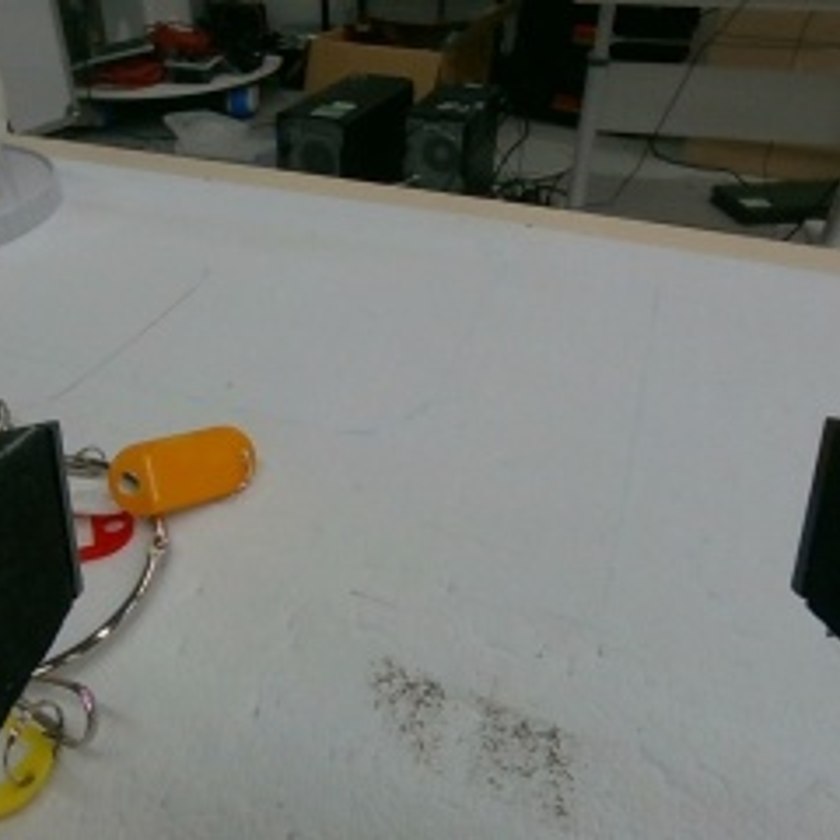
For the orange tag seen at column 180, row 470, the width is 21 mm.
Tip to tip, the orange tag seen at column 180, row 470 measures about 45 mm.
